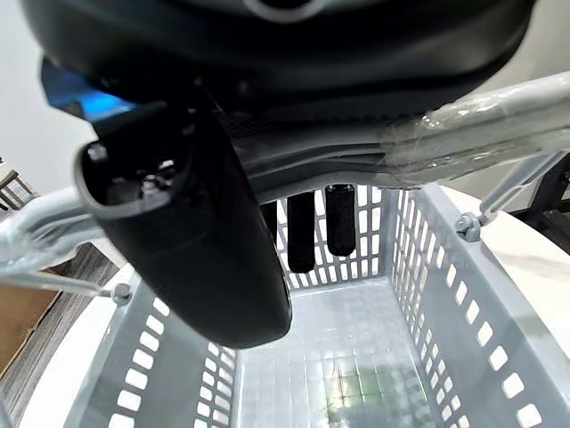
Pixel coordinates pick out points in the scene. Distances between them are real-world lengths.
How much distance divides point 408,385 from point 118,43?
0.361 m

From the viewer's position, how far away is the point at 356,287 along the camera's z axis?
398 millimetres

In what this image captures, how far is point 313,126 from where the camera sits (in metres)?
0.067

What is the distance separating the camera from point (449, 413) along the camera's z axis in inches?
9.58

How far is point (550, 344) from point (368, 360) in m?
0.223

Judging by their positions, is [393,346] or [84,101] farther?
[393,346]

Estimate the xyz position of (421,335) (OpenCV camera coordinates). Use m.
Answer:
(0.148, 0.122, 0.290)

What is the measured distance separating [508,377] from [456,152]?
0.498 feet

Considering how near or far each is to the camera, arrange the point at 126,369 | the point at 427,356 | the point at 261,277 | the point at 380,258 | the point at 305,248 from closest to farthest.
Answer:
the point at 261,277, the point at 305,248, the point at 126,369, the point at 427,356, the point at 380,258

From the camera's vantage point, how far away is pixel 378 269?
0.381 m

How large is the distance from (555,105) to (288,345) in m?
0.363

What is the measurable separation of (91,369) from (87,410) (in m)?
0.025

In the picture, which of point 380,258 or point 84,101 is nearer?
point 84,101

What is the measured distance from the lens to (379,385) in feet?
0.984

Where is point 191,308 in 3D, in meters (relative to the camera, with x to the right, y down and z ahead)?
(-0.024, 0.022, 0.069)

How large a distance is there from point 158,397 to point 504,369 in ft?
0.814

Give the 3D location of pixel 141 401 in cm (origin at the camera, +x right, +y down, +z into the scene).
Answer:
(-11.0, 13.8, 20.6)

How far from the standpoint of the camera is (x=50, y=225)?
7.4cm

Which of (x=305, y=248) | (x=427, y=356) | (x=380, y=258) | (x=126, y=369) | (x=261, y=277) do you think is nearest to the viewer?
(x=261, y=277)

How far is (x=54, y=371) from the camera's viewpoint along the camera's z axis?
17.32 inches

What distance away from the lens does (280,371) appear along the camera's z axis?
1.131 feet

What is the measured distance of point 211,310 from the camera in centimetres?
7.1

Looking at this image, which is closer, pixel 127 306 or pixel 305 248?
pixel 305 248
